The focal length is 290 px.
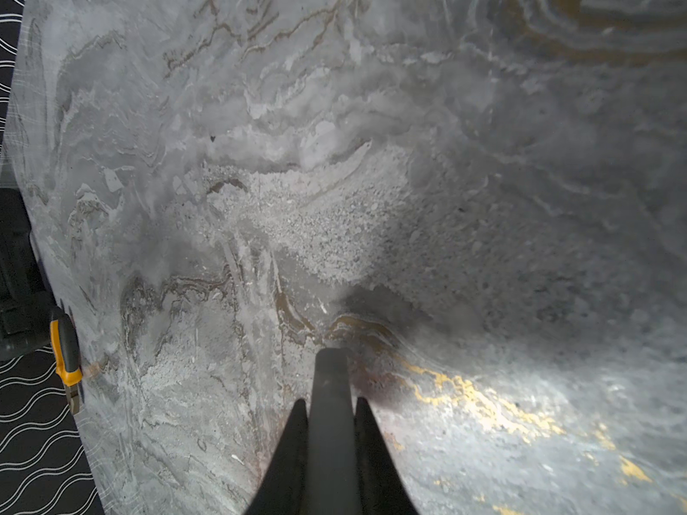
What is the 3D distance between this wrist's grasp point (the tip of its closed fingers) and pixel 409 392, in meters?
0.045

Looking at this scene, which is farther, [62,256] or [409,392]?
[62,256]

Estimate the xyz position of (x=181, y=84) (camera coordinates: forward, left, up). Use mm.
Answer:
(175, 101, 101)

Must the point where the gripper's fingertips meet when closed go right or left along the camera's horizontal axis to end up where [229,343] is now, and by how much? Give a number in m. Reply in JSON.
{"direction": "left", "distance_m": 0.077}

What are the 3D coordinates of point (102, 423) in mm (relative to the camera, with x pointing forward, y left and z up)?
(414, 353, -227)

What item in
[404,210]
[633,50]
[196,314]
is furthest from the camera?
[196,314]

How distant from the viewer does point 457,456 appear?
4.80 inches

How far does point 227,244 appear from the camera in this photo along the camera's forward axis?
179mm

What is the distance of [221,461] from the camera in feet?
0.766

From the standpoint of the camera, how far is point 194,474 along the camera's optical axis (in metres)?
0.266

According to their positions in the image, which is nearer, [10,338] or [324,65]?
[324,65]

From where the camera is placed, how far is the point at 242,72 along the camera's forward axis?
147 mm

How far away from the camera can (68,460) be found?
21.18 inches

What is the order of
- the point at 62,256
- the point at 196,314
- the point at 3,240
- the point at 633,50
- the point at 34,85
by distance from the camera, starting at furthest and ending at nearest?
the point at 3,240 → the point at 62,256 → the point at 34,85 → the point at 196,314 → the point at 633,50

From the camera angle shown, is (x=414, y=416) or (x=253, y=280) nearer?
(x=414, y=416)

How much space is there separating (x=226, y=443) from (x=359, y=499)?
21.1 cm

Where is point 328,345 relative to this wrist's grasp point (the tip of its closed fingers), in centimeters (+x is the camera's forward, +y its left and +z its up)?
(5.3, 0.5, 0.7)

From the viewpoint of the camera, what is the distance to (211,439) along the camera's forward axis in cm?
23.6

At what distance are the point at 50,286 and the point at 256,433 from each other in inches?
18.81

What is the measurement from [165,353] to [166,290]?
2.38 inches

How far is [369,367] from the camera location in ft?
0.451

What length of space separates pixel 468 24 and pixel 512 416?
0.413 ft

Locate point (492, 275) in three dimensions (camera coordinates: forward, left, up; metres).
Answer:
(0.102, -0.052, -0.006)

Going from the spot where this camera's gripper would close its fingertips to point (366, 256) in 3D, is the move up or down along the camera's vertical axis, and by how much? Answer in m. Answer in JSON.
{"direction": "up", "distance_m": 0.050}

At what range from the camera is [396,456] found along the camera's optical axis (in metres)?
0.139

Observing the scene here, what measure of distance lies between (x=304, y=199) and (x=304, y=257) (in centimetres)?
2.7
